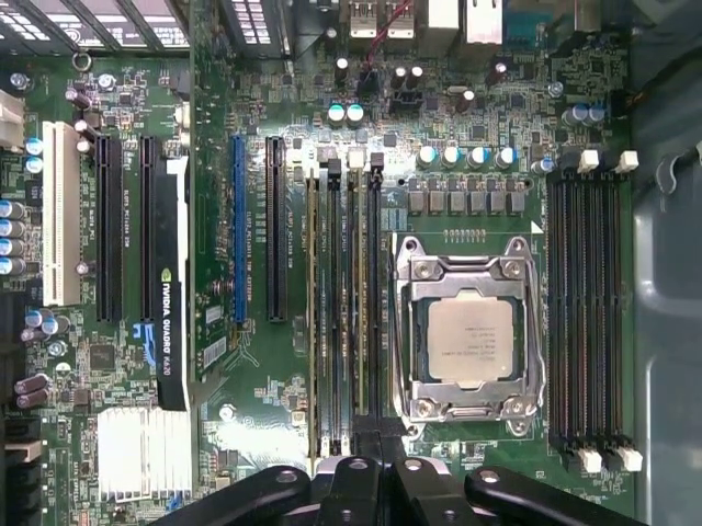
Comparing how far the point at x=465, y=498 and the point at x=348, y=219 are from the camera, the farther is the point at x=348, y=219.
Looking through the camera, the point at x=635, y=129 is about 226 mm away.
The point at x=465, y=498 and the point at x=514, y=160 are 169 mm apart.
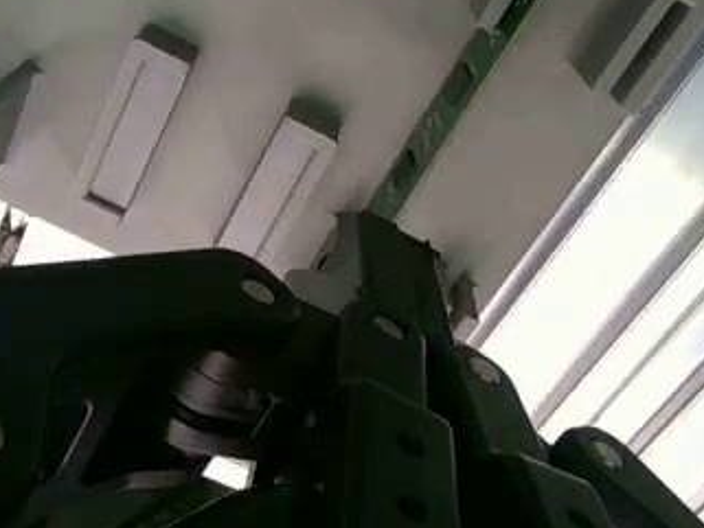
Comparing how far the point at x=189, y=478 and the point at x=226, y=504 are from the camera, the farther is the point at x=189, y=478.
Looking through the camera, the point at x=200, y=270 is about 113 mm away.
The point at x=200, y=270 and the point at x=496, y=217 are 179 mm apart.
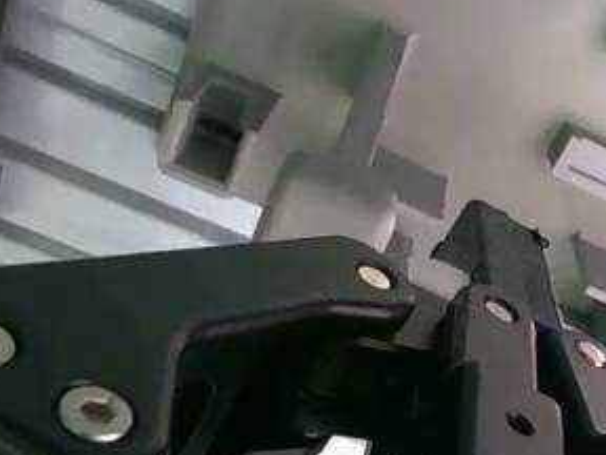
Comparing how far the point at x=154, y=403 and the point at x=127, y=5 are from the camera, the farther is the point at x=127, y=5.
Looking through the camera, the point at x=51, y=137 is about 364 mm away.
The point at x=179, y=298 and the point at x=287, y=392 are 23 mm apart.
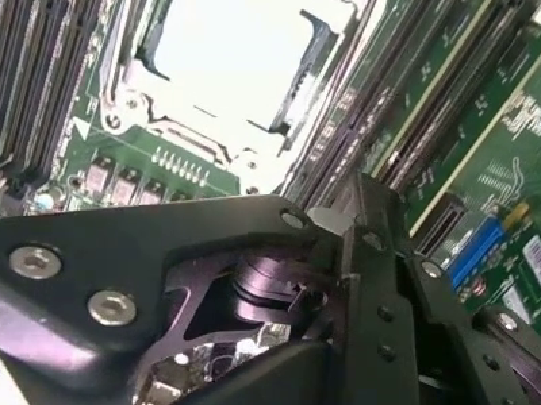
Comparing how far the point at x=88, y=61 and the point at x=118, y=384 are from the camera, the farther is the point at x=88, y=61.
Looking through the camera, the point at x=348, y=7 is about 169 mm away.
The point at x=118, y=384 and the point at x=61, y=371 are 7 mm apart.
